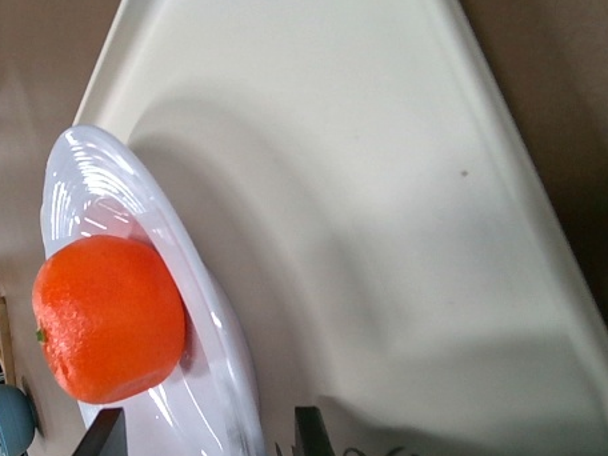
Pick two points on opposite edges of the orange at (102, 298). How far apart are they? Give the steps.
Physical size ≈ 7.4 cm
Opposite edges: (78, 237), (139, 394)
Apparent size = √((139 − 78)² + (394 − 237)²) = 168 px
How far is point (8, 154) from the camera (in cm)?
54.8
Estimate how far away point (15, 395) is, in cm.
87.3
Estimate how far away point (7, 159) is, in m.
0.564
